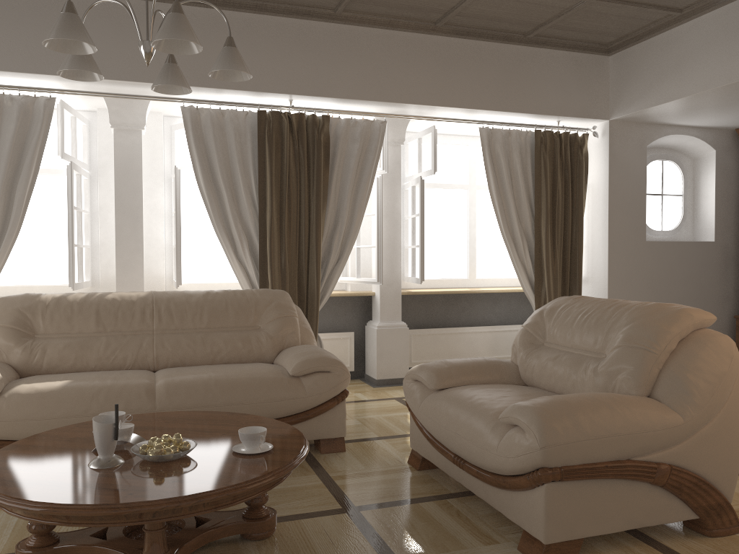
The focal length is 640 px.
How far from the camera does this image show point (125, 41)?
4308 mm

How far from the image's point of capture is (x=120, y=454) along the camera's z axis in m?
2.33

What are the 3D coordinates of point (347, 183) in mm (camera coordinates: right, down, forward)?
(-172, -731, 5006)

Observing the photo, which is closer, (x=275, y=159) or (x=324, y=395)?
(x=324, y=395)

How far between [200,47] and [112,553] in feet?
5.83

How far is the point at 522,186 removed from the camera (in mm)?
5517

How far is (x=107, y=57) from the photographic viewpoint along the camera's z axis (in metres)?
4.28

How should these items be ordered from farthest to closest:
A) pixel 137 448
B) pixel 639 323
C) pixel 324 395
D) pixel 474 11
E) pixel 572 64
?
1. pixel 572 64
2. pixel 474 11
3. pixel 324 395
4. pixel 639 323
5. pixel 137 448

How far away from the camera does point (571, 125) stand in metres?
5.80

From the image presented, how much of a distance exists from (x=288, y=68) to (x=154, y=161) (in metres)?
1.42

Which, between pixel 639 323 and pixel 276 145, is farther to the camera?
pixel 276 145

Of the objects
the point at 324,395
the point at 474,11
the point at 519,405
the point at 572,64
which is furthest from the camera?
the point at 572,64

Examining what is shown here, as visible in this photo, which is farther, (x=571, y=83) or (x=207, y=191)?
(x=571, y=83)

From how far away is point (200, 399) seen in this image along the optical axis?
11.0 ft

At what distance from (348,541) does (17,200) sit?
3273 mm

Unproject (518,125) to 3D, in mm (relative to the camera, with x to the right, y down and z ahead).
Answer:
(1264, -1288, 5427)

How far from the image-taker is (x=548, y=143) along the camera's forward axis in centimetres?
552

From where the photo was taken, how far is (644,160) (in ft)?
18.8

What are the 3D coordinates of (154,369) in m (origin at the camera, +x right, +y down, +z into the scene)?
(-1.28, 0.55, 3.81)

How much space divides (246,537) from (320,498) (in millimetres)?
510

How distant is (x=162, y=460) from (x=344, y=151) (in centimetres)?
331

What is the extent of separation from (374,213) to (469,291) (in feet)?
4.08

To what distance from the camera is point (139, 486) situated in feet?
6.55
